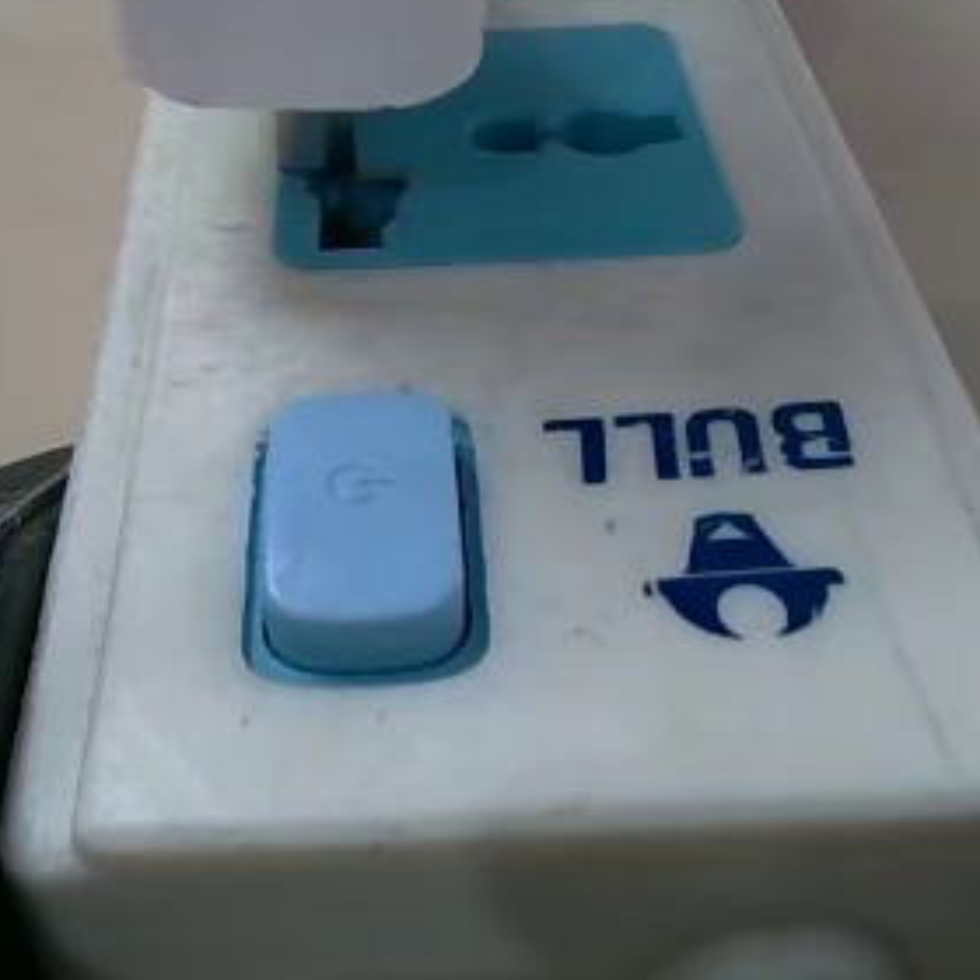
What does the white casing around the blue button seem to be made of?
Hard plastic
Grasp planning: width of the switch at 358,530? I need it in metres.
0.011
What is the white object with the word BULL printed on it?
It is a power strip.
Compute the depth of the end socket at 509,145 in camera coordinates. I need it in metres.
0.107
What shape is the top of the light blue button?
A rounded rectangle
